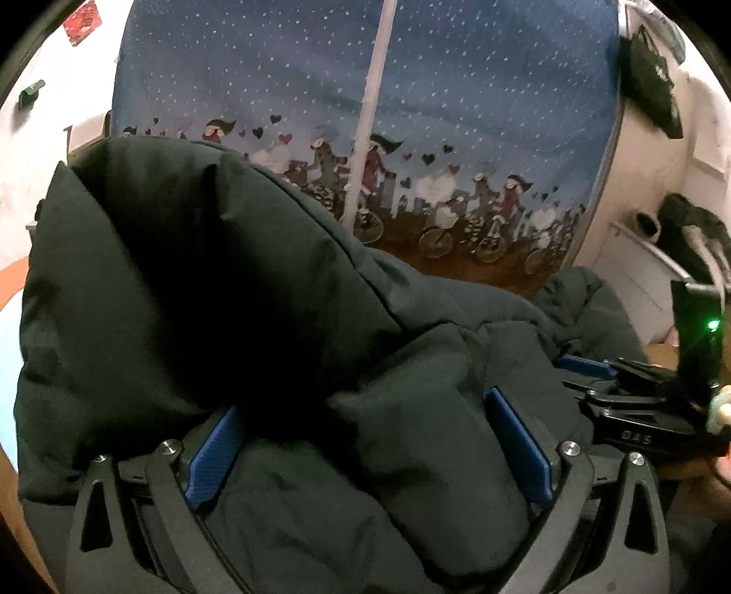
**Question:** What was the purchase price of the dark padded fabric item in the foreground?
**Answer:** The price of the dark padded fabric item cannot be determined from the photo.

**Question:** i need the depth for the jacket seen at (x=434, y=457)
Give it in millimeters.
**Answer:** 74 millimeters

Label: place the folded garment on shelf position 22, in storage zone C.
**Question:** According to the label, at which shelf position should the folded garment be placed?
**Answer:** The folded garment should be placed at shelf position 22.

**Question:** Which is the more distant of the spot at pixel (x=223, y=408) and the spot at pixel (x=427, y=239)?
**Answer:** The spot at pixel (x=427, y=239)

**Question:** Check the photo: how much farther is the spot at pixel (x=458, y=156) than the spot at pixel (x=337, y=257) (millimeters)?
**Answer:** 461 millimeters

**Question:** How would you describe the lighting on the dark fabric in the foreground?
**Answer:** Dim, with deep shadows in the folds.

**Question:** Let me know the depth of the spot at pixel (x=322, y=275). Give it in millimeters.
**Answer:** 88 millimeters

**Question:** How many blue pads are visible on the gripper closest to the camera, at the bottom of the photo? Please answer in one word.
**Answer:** Two

